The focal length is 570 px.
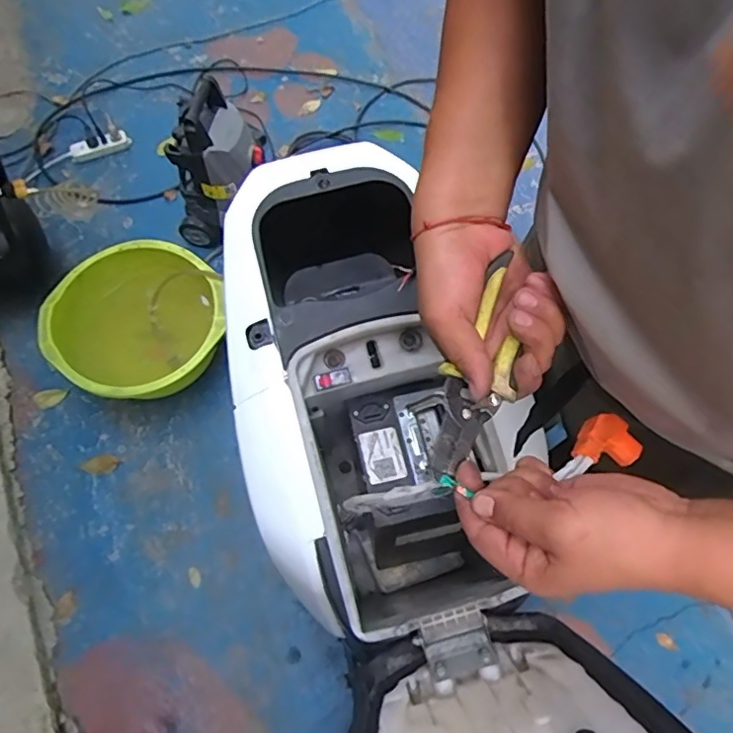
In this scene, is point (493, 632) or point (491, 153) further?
point (493, 632)

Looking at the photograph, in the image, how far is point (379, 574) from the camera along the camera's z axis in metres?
0.92

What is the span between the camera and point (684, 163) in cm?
24.2

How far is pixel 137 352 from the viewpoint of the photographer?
1335 mm

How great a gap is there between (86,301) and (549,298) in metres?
1.18

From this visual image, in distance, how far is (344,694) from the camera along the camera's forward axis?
113.0 centimetres

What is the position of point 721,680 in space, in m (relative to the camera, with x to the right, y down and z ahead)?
(0.732, 0.647, 1.171)

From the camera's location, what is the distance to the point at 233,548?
1253 mm

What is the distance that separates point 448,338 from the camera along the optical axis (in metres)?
0.39

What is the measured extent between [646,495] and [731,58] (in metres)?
0.24

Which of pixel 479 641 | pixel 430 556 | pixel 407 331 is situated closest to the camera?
pixel 479 641

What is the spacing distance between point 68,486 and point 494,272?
1170mm

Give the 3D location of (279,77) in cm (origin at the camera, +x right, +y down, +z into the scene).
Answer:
(-27.2, -89.8, 176.4)

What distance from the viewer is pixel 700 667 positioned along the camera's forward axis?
118.1 cm

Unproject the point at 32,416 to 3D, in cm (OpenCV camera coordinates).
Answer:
(-76.9, 11.5, 130.6)

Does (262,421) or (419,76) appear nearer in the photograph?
(262,421)

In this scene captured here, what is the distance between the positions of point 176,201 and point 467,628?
1377mm

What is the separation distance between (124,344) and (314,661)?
81.3 cm

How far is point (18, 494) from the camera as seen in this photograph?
1213 mm

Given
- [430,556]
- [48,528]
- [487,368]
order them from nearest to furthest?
[487,368] < [430,556] < [48,528]

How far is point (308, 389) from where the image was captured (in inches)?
27.14

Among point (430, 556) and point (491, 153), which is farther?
point (430, 556)

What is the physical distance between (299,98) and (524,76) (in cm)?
150.4
